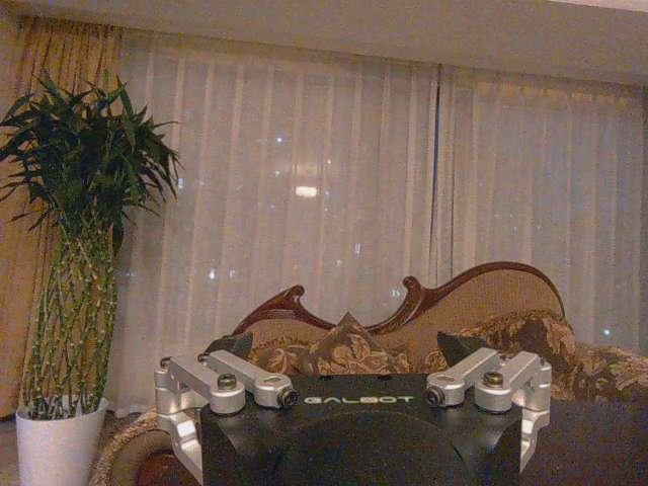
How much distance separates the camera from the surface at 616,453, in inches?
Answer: The surface at 616,453 sits about 20.5 inches away.
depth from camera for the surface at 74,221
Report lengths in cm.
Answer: Around 169.5 centimetres.
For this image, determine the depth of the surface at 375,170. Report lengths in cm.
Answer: 261.3 centimetres from the camera.
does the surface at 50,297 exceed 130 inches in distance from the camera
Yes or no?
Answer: No.
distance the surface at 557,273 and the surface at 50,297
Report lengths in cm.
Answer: roughly 294.9 centimetres
